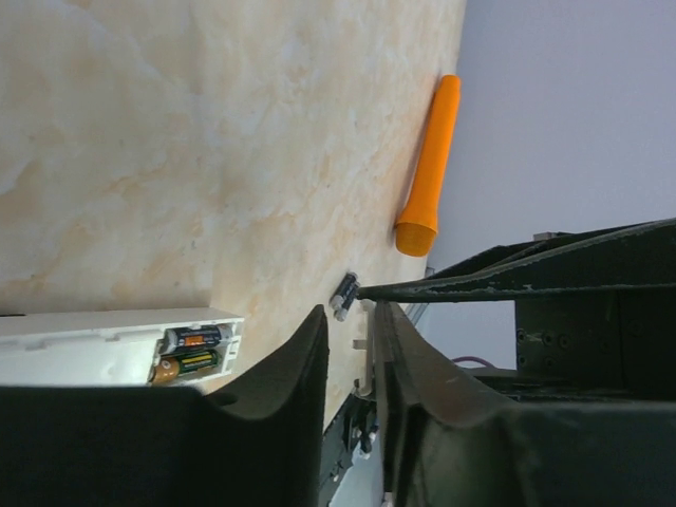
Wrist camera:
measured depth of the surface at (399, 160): 49.3 cm
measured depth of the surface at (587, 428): 3.1 cm
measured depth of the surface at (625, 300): 15.4 cm
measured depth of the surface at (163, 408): 3.3 cm
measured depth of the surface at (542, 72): 66.3 cm
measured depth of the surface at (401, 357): 9.8 cm
